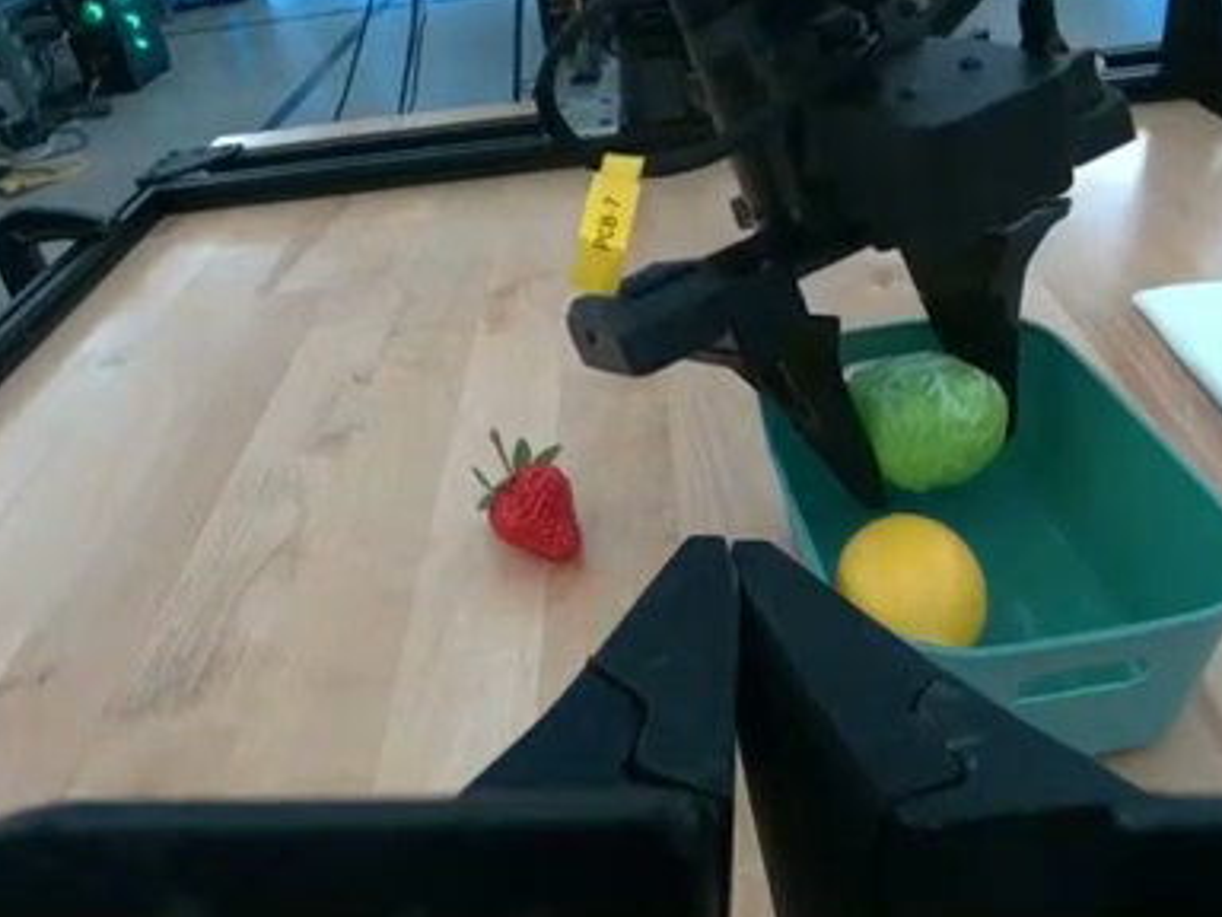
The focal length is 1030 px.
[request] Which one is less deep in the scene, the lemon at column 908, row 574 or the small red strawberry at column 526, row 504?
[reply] lemon
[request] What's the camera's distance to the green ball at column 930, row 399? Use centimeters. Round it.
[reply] 31
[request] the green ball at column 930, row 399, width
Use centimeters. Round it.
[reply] 4
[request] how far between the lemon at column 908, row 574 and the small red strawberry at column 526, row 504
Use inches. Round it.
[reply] 6
